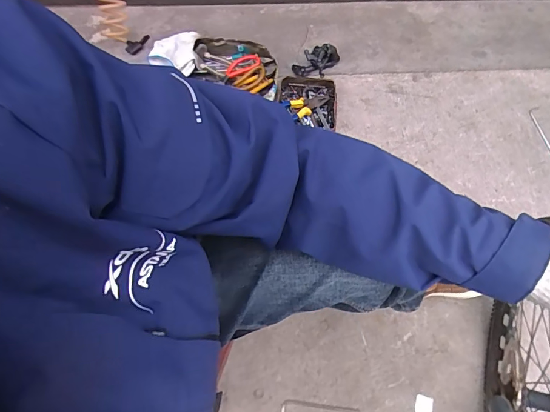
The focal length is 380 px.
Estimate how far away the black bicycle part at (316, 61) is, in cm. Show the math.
Opposite edges: (296, 76), (331, 44)
Physical size ~ 13.4 cm
Size in the image = sqrt((331 - 296)**2 + (76 - 44)**2) = 47 px
Depth = focal length * physical size / size in the image = 380 * 13.4 / 47 = 108.3 cm
